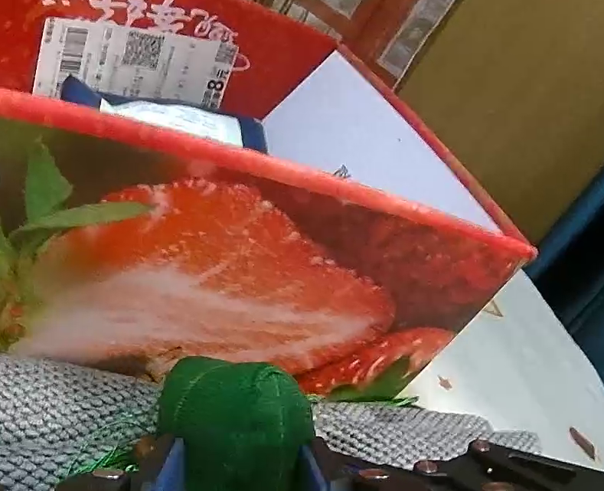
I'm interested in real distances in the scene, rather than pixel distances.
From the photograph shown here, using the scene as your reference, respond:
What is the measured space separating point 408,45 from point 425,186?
41.9cm

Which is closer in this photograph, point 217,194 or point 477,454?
point 217,194

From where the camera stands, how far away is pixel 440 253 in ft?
0.734

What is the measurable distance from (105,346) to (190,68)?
9.18 inches

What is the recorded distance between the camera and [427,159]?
0.317 m

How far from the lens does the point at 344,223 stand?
7.54 inches

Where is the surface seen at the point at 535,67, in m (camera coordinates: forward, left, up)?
(0.665, -0.301, 0.232)

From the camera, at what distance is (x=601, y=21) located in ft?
2.025

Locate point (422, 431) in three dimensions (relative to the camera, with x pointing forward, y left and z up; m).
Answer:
(0.245, -0.056, -0.083)

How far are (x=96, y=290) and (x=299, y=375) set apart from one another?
113 mm

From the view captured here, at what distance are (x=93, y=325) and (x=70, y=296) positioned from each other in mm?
17

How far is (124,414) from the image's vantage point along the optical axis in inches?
6.69

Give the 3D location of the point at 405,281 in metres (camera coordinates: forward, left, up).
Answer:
(0.229, -0.042, -0.014)

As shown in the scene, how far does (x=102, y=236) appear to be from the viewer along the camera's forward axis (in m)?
0.156

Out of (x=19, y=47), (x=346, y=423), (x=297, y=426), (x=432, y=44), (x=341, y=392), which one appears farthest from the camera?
(x=432, y=44)

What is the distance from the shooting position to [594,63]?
25.36 inches

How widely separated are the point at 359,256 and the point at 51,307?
0.353 feet

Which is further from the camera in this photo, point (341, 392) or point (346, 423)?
point (341, 392)

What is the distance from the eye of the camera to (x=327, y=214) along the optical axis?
0.185 meters

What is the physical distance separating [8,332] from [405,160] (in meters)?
0.234

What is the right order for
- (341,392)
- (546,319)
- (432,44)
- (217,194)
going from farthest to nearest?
(432,44)
(546,319)
(341,392)
(217,194)

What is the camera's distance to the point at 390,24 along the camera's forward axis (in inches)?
25.11

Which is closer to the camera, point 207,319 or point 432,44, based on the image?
point 207,319
